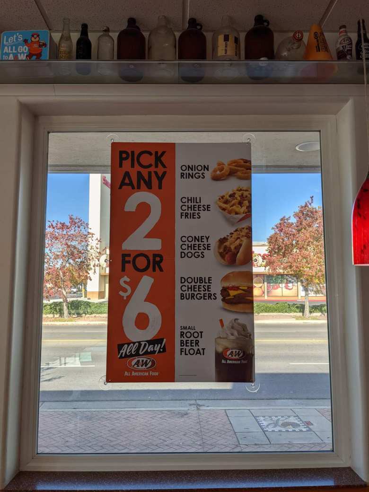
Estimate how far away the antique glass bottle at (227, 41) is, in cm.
168.3
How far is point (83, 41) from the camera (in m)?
1.734
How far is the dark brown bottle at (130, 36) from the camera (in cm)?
172.0
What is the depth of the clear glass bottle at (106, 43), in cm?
174.4
